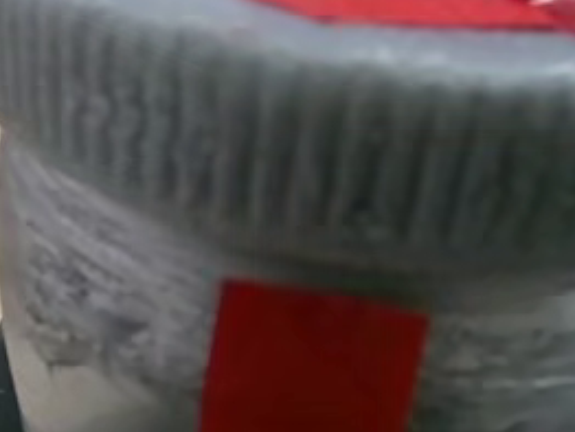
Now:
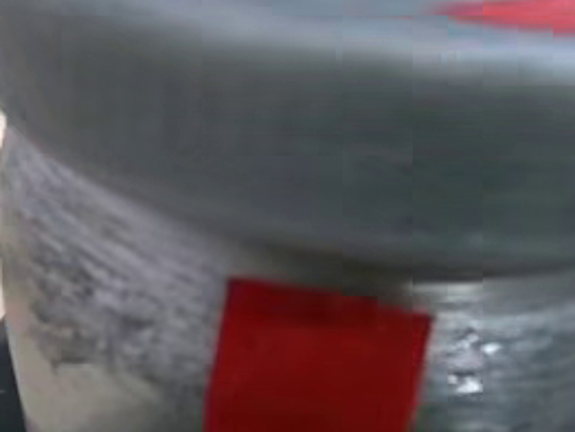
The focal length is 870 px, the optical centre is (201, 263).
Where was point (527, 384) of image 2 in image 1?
moved
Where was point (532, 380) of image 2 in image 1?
moved
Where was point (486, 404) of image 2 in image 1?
moved
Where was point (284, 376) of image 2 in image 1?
moved
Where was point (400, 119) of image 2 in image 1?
moved
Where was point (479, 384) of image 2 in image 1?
moved
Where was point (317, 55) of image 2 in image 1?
moved
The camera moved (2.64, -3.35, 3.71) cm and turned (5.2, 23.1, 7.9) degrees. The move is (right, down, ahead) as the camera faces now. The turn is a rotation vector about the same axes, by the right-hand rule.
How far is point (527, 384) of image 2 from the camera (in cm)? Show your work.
Match in image 1: it moved, so can't triangulate
Estimated depth ≈ 5.5 cm
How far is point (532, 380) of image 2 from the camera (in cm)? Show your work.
Match in image 1: it moved, so can't triangulate
Estimated depth ≈ 5.5 cm
